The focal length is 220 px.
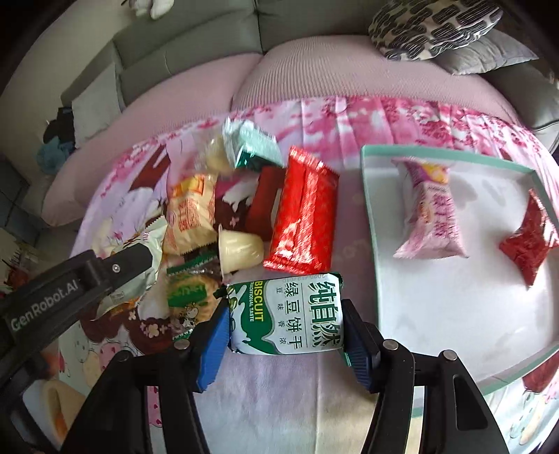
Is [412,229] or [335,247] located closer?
[412,229]

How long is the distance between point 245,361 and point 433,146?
311 mm

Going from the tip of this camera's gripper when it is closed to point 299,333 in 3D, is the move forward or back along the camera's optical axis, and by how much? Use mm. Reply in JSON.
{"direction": "back", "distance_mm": 33}

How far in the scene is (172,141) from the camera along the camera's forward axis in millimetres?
316

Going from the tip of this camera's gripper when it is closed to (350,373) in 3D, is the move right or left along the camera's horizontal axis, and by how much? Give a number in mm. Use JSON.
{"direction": "right", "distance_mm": 50}

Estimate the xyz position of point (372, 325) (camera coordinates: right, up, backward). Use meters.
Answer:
(0.041, -0.036, -0.087)

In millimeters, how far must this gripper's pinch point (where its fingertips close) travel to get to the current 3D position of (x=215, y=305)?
70

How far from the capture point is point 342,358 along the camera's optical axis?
0.143 meters

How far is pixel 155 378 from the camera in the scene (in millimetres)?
60

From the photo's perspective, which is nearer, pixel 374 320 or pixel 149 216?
pixel 374 320

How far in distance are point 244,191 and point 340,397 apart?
0.219 metres

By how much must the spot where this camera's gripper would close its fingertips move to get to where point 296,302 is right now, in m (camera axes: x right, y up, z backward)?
(0.005, 0.009, 0.028)

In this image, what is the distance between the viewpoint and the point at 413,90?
0.256m

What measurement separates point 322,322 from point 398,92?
0.392m

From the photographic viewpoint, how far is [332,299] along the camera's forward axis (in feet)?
0.328

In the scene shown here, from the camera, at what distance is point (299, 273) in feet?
0.504

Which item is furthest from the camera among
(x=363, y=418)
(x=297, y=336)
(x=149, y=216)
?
(x=149, y=216)

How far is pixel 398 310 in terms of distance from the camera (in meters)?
0.145

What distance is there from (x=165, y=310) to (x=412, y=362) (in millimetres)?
217

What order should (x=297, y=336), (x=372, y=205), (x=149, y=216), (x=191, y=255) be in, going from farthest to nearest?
(x=149, y=216)
(x=191, y=255)
(x=372, y=205)
(x=297, y=336)

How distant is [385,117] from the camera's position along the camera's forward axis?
0.233m

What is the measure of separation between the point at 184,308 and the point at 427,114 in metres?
0.405

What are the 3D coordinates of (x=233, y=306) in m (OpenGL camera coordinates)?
(-0.026, -0.031, -0.107)

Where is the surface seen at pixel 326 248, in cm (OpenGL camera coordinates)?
(3.5, -0.2, -17.1)

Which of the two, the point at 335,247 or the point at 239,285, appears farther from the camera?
the point at 335,247

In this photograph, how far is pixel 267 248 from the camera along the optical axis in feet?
0.627

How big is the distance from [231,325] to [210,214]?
0.140m
